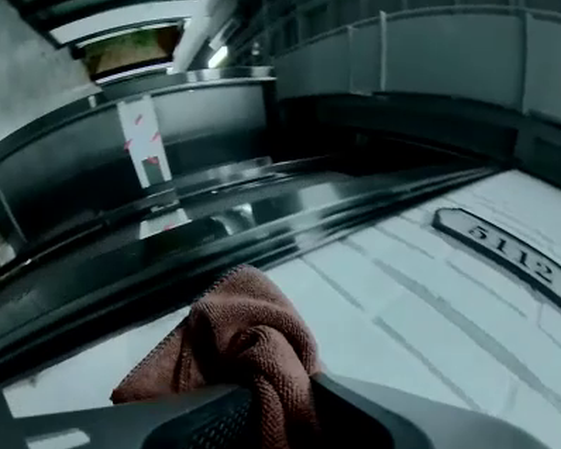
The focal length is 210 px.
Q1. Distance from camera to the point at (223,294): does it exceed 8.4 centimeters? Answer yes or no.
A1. yes

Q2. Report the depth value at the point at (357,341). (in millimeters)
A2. about 135 millimeters

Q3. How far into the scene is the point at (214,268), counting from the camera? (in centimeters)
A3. about 19.9 centimeters

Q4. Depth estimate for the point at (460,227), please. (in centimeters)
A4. about 24.6 centimeters

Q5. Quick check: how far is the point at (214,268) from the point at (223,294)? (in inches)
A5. about 3.8 inches

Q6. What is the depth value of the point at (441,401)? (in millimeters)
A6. about 86 millimeters

